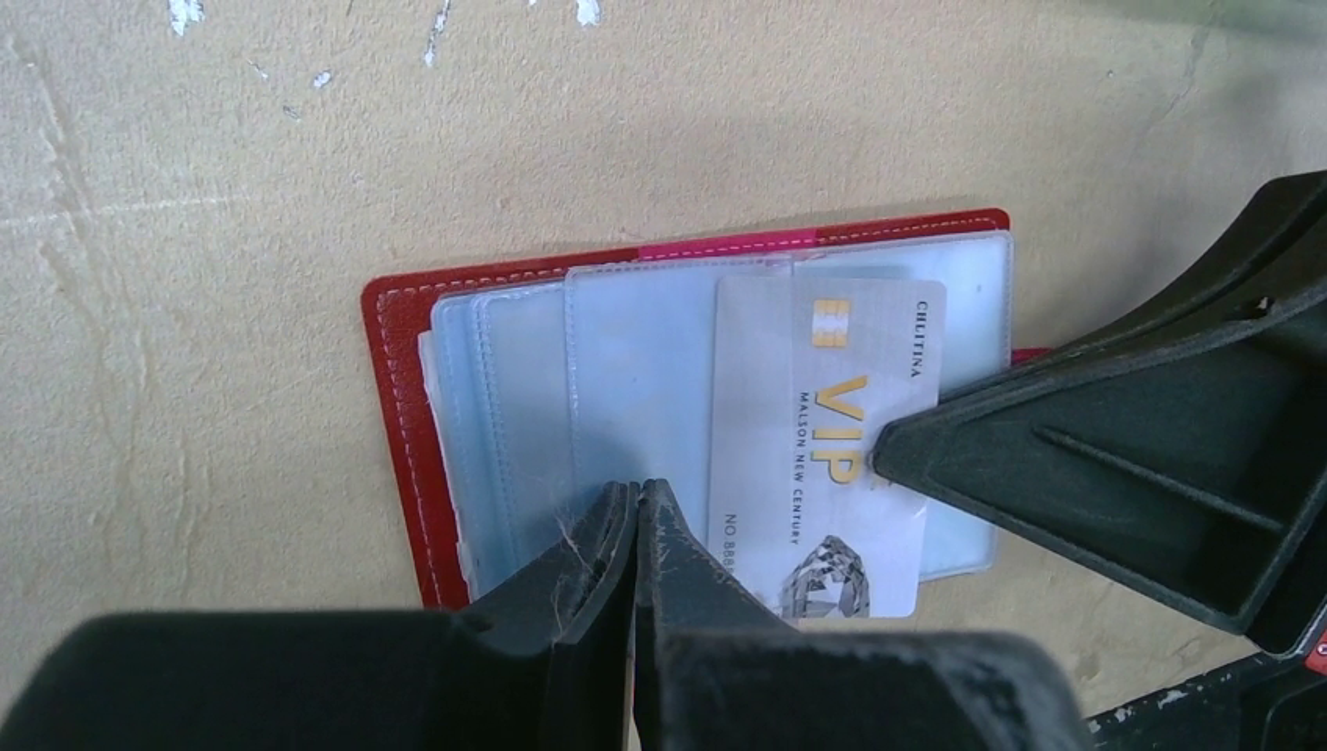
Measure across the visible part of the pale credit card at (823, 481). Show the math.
Real span ≈ 8.6 cm
Edges: (818, 616), (831, 279)
Apparent span = √((831 − 818)² + (616 − 279)²) = 337 px
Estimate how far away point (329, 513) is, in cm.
14.0
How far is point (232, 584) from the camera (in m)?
0.136
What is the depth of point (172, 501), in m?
0.129
